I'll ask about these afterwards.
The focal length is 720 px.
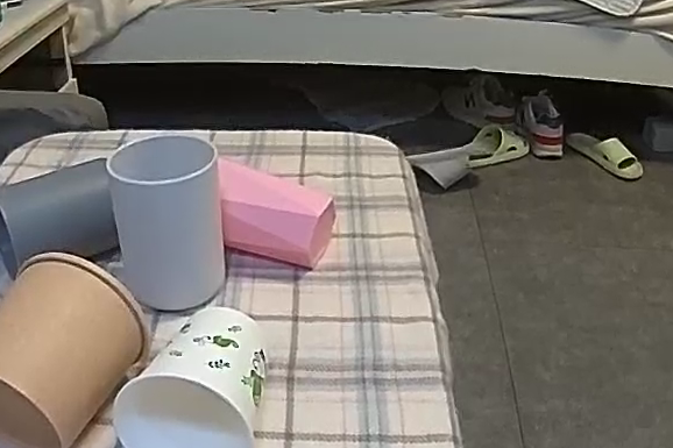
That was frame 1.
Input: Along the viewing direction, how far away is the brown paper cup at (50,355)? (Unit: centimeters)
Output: 34.5
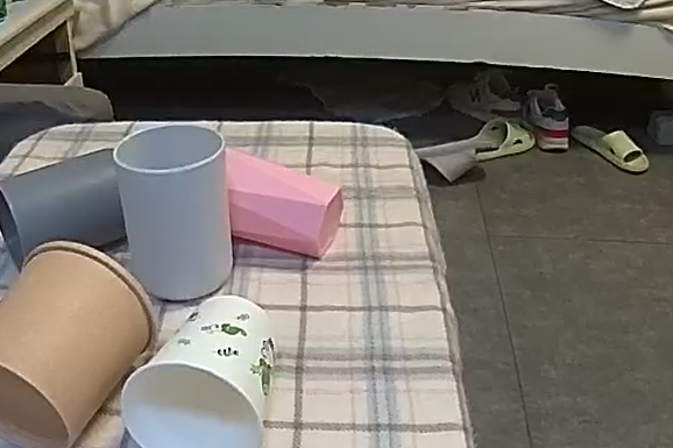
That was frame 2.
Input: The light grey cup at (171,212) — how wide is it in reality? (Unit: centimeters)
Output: 6.8
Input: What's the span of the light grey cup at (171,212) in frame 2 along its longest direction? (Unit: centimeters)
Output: 12.0
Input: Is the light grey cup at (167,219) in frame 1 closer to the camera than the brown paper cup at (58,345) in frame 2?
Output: no
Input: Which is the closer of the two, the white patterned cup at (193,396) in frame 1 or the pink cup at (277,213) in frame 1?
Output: white patterned cup
